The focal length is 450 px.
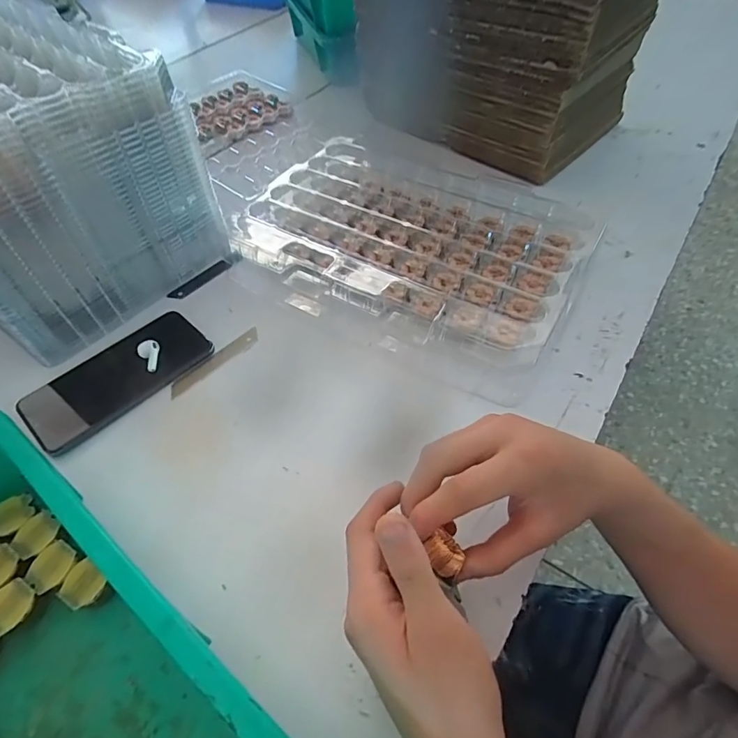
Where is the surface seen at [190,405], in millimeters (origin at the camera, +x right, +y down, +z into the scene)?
(-157, 32, 398)

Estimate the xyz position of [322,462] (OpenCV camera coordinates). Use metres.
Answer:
(-0.038, 0.077, 0.372)

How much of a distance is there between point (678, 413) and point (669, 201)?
2.748 feet

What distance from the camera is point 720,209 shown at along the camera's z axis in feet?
4.921

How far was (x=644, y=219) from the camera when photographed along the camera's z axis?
1.736 ft

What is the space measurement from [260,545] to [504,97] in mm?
546

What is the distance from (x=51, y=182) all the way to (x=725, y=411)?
145.7 cm

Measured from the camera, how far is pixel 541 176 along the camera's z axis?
59.0cm

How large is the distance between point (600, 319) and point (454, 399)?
0.171 m

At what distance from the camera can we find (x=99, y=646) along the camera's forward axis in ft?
0.938

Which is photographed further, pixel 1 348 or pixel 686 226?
pixel 686 226

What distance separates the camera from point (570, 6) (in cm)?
42.4

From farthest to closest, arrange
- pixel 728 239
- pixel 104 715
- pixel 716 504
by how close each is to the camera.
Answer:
pixel 728 239 → pixel 716 504 → pixel 104 715

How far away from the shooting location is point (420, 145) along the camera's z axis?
0.671 m

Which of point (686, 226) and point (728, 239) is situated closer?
point (686, 226)

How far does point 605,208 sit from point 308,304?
372mm

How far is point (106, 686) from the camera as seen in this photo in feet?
0.899

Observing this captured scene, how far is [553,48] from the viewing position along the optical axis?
1.508 feet

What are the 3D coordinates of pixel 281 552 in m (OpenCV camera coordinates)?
(-0.063, 0.132, 0.326)

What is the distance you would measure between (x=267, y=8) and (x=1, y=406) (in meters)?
1.026

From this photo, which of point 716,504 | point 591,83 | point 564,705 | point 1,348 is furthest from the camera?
point 716,504

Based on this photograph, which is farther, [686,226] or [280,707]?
[686,226]

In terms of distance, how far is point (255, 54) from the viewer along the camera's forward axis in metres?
1.137
